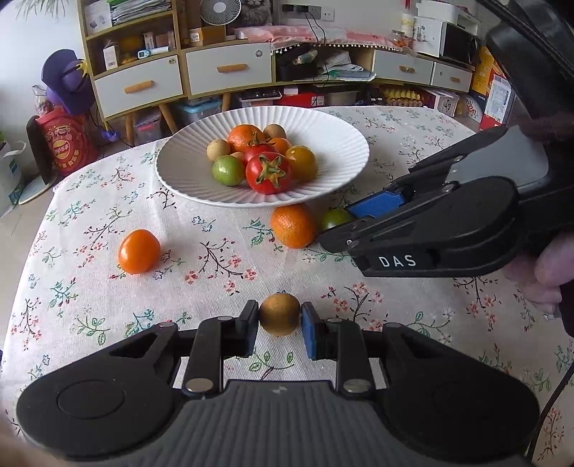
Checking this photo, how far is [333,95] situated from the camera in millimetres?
1184

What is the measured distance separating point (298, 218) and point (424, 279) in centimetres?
11.0

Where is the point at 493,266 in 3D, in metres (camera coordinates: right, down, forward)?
(0.076, 0.007, 0.072)

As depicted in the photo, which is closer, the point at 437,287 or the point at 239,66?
the point at 437,287

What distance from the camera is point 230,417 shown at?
1.86 inches

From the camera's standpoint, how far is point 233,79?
3.187 feet

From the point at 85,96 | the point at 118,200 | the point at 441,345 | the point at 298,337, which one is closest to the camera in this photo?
the point at 441,345

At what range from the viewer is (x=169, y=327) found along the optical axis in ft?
0.32

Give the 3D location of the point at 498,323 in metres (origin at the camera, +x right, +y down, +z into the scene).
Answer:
(0.176, 0.062, 0.153)

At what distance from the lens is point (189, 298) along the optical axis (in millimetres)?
181

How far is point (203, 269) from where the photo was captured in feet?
0.65

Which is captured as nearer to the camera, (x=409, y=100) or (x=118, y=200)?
(x=118, y=200)

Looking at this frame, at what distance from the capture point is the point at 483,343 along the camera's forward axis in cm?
14.4

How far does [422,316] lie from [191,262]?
0.18 m

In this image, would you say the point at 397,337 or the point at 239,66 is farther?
the point at 239,66

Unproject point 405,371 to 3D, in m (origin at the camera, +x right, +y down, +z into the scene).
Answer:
(0.034, 0.034, 0.061)

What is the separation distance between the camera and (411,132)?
376 mm

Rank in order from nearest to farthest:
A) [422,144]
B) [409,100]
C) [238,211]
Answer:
[238,211] < [422,144] < [409,100]

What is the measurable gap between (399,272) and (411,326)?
80 millimetres

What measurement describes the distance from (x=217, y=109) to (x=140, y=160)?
0.93 metres

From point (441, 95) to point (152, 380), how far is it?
6.260 feet

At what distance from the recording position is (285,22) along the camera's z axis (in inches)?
40.15

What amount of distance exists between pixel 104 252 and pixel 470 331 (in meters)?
0.31
